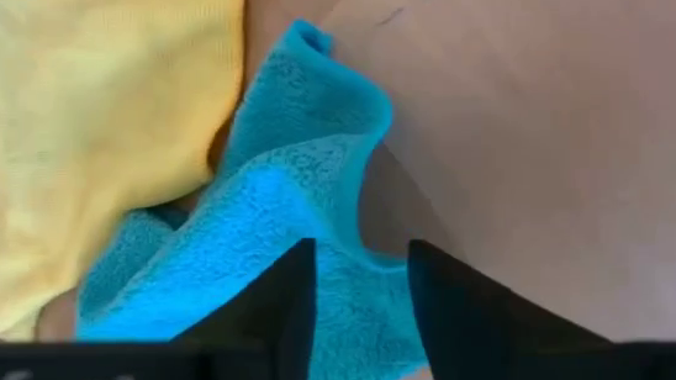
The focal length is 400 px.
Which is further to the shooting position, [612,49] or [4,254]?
[4,254]

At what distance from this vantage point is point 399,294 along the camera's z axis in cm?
14.2

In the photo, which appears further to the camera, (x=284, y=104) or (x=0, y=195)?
(x=0, y=195)

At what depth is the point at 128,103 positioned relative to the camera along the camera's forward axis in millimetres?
192

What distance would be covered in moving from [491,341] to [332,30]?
0.117m

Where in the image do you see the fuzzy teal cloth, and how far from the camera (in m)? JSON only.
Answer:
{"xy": [273, 206], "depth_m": 0.133}

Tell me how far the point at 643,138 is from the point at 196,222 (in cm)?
14.1

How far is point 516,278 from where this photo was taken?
0.136 metres

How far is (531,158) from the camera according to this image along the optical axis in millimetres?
126

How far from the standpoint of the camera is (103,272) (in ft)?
0.596

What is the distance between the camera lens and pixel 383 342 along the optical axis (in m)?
0.149

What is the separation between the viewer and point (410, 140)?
141 millimetres

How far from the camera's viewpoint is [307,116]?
140 millimetres

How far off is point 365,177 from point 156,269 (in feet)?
0.282

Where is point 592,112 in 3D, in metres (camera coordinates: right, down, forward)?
(0.074, -0.022, 0.117)

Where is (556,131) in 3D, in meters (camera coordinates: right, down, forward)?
(0.066, -0.018, 0.121)

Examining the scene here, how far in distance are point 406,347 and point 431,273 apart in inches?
2.89

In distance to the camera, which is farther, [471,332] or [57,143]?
[57,143]
